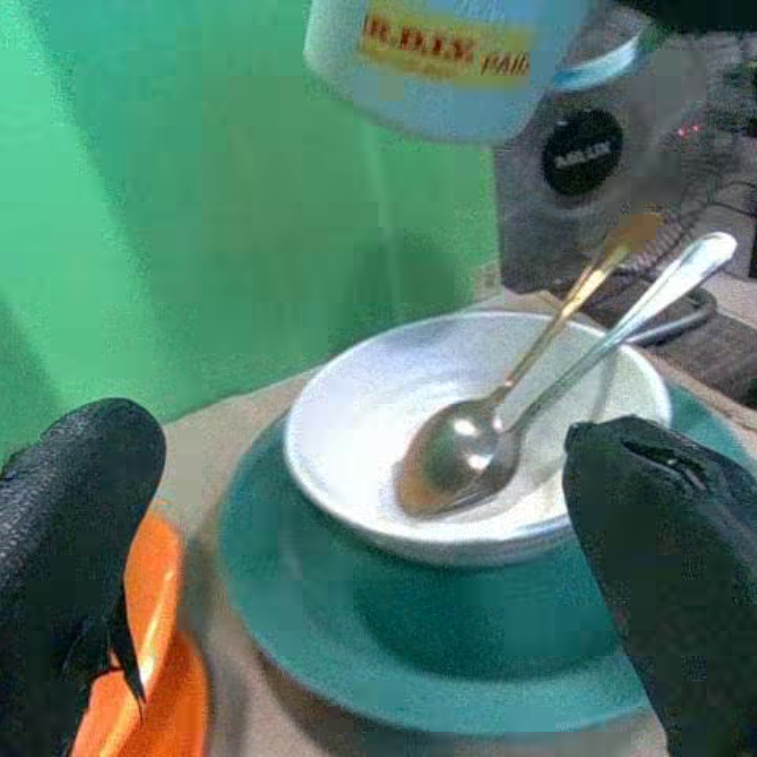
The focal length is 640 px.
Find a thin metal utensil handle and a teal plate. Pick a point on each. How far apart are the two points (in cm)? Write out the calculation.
Thin metal utensil handle: at (710, 251), depth ≈ 26.9 cm
Teal plate: at (339, 611), depth ≈ 26.5 cm
Difference in the image plane ≈ 21.8 cm
Depth difference = 26.9 - 26.5 = 0.4 cm
Total distance = sqrt(difference in the image plane^2 + depth difference^2) = sqrt(21.8^2 + 0.4^2) = 21.8 cm
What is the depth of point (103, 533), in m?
0.077
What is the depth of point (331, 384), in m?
0.314
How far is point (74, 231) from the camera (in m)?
0.371
